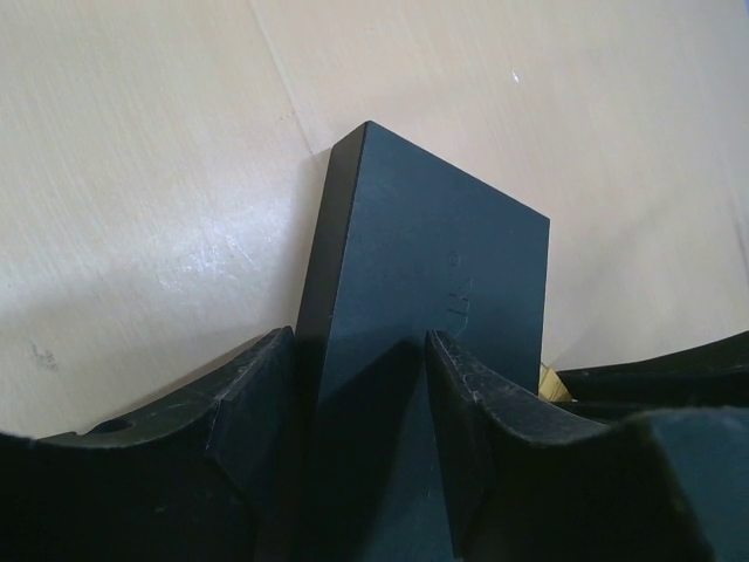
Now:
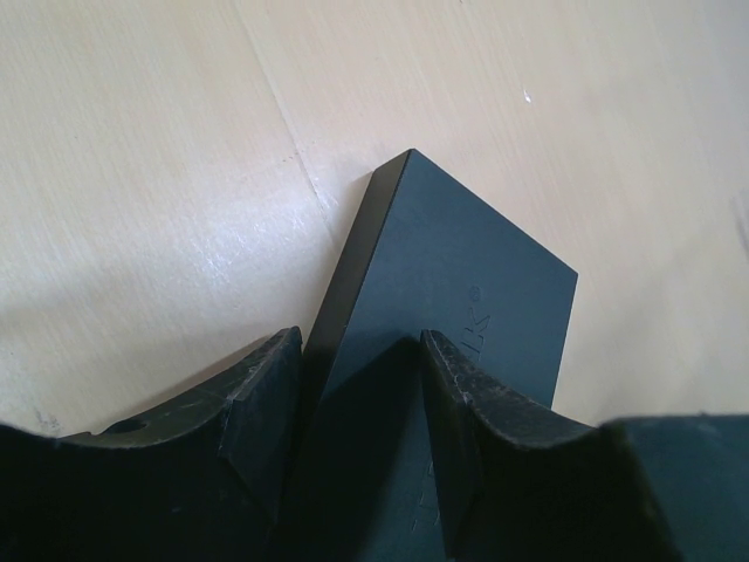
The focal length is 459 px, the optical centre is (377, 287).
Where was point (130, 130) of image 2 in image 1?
[132, 79]
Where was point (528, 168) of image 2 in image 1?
[516, 143]
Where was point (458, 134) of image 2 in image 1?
[449, 106]
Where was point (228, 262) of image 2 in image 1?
[227, 213]
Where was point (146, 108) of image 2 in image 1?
[148, 58]
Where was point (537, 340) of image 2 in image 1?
[526, 301]
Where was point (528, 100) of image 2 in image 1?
[516, 79]
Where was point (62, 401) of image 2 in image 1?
[63, 337]
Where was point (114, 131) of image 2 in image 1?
[116, 79]
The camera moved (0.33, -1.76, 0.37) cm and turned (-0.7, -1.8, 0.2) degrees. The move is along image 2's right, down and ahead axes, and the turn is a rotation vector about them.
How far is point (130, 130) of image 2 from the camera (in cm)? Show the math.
Same point in image 1: (132, 79)
Lens distortion: small
With the camera's turn undone = (132, 79) rotated by (0.7, 1.8, -0.2) degrees = (148, 76)
Shift in y = 76 - 130 = -54 px
Pixels from centre = 76 - 287 = -211 px
Depth = (focal length * move down - pixels from centre * move ahead) / shift = (459 * (-1.76) - (-211) * 0.37) / (-54) = (-807.84 - (-78.07)) / (-54) = -729.77 / (-54) = 13.5 cm
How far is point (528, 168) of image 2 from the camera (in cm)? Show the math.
Same point in image 1: (516, 143)
Lens distortion: small
With the camera's turn undone = (516, 143) rotated by (0.7, 1.8, -0.2) degrees = (532, 135)
Shift in y = 135 - 168 = -33 px
Pixels from centre = 135 - 287 = -152 px
Depth = (focal length * move down - pixels from centre * move ahead) / shift = (459 * (-1.76) - (-152) * 0.37) / (-33) = (-807.84 - (-56.24)) / (-33) = -751.6 / (-33) = 22.8 cm
